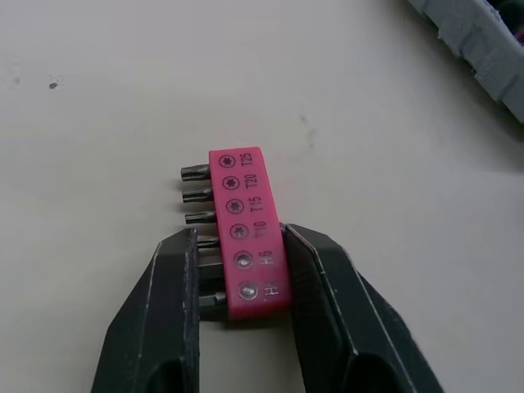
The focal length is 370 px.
<question>How broad is the pink bit holder at (241, 185)? Answer in inches. Tell me briefly.</question>
<answer>Close to 0.6 inches.</answer>
<question>Depth estimate for the pink bit holder at (241, 185), please. Answer in inches. Tell me briefly.</question>
<answer>Depth: 4.0 inches.</answer>
